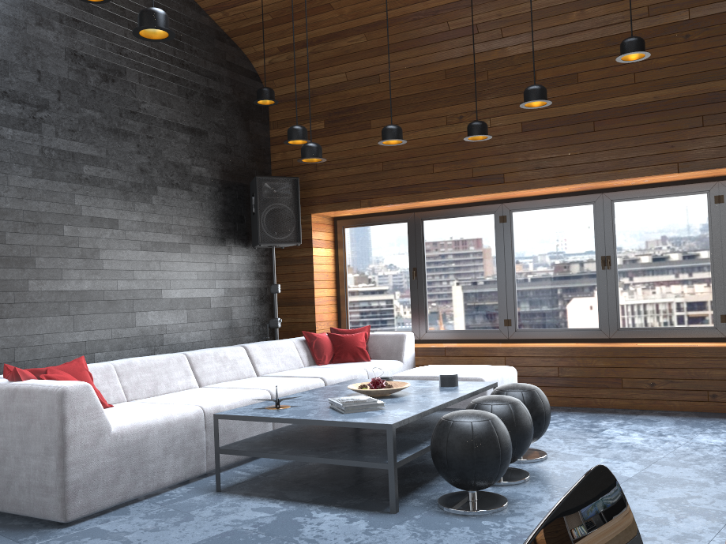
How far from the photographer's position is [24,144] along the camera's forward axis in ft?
16.8

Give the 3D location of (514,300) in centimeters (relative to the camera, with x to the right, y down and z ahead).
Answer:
(149, 28, 689)

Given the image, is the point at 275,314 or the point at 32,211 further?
the point at 275,314

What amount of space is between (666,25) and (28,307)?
5.49m

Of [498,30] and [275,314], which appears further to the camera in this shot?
[275,314]

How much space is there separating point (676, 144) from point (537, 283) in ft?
5.86

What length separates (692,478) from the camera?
3733 millimetres

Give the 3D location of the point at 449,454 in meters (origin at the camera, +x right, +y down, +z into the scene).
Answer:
(0.41, 0.87, 3.31)

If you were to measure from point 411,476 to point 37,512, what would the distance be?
1.97m

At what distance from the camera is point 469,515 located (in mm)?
3273

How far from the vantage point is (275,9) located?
6.78 metres

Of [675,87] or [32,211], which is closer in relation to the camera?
[32,211]

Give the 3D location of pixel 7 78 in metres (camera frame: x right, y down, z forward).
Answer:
(-2.54, -1.38, 5.04)

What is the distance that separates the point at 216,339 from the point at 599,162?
3899 mm

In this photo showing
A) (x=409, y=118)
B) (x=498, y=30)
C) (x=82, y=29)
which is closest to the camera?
(x=82, y=29)

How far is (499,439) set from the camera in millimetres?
3321

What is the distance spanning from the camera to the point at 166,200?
20.8 feet

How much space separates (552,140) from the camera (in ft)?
20.5

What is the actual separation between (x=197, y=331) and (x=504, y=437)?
13.0 ft

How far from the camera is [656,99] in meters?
5.84

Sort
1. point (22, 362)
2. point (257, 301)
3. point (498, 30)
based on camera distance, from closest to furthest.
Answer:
point (22, 362), point (498, 30), point (257, 301)

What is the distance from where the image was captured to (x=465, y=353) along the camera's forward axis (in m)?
6.63

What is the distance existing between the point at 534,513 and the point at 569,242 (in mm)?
3832
